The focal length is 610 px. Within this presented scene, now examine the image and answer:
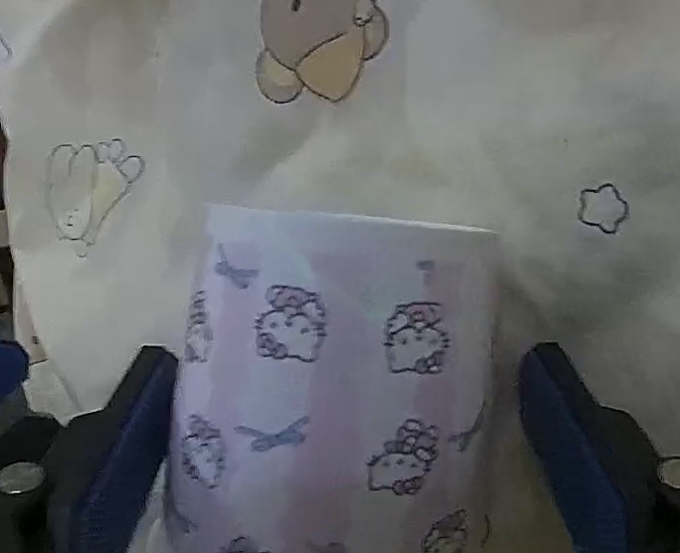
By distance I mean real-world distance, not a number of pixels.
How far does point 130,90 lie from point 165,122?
0.026 meters

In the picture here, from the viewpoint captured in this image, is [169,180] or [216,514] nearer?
[216,514]

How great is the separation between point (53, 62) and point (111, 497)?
0.205 m

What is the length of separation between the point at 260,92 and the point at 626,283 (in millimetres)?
116

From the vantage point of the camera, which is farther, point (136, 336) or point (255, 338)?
point (136, 336)

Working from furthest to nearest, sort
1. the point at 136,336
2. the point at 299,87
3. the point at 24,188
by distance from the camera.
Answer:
1. the point at 24,188
2. the point at 136,336
3. the point at 299,87

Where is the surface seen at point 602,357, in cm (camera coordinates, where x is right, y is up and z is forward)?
(5.1, -1.7, 11.1)

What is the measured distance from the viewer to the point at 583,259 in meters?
0.110

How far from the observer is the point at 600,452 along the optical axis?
8.2 centimetres

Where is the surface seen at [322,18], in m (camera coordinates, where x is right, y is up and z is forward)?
(-0.005, 0.068, 0.152)

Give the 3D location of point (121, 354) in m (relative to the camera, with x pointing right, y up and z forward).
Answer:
(-0.075, -0.028, 0.201)

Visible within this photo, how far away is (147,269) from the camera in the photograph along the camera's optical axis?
21.1 cm

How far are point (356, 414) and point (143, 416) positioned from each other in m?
0.036

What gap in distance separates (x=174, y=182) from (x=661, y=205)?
0.159 m

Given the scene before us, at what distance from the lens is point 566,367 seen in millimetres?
103

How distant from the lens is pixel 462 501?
0.093m

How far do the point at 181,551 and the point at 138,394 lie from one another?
2.8cm

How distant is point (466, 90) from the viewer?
0.124 m

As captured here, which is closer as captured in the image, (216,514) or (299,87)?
(216,514)

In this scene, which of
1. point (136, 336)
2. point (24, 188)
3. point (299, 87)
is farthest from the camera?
point (24, 188)

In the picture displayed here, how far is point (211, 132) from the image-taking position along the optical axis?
19.1 cm

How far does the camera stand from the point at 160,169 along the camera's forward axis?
21.0cm

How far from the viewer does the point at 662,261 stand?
0.327 ft
